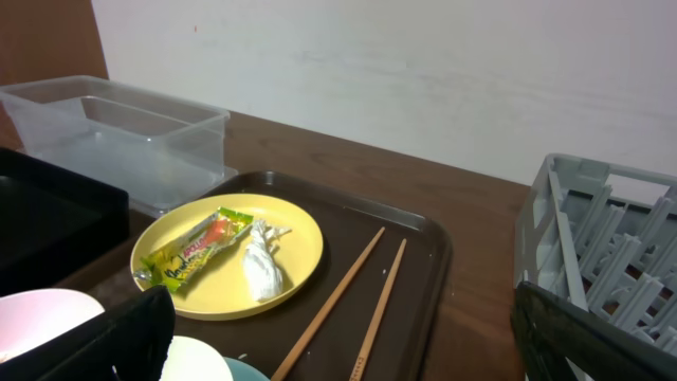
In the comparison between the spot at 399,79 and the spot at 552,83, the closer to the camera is the spot at 552,83.
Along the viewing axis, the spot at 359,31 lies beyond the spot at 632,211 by 18.4 cm.
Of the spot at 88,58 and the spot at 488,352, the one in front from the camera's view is the spot at 488,352.
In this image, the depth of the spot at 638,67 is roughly 44.3 cm.
